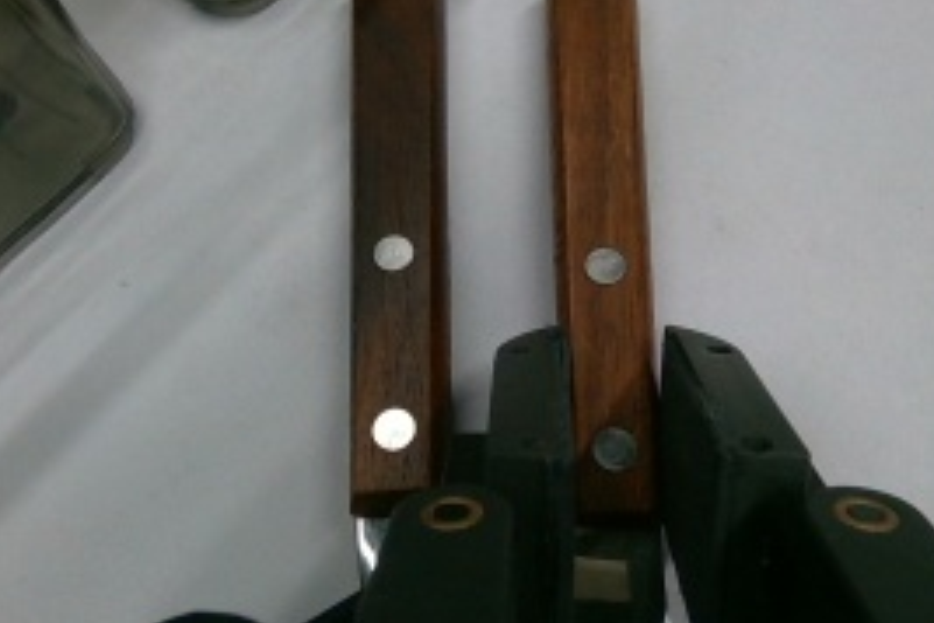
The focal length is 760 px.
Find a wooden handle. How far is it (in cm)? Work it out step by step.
Position in the image: (400, 127)
Edge pixels: (355, 236), (446, 236)
Size in the image = 446 − 355 = 91 px
Actual size ≈ 1.3 cm
Distance from the camera = focal length × actual size / size in the image = 760 × 1.3 / 91 = 10.9 cm
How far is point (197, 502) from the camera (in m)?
0.108
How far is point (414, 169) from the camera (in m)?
0.117
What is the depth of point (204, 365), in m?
0.116
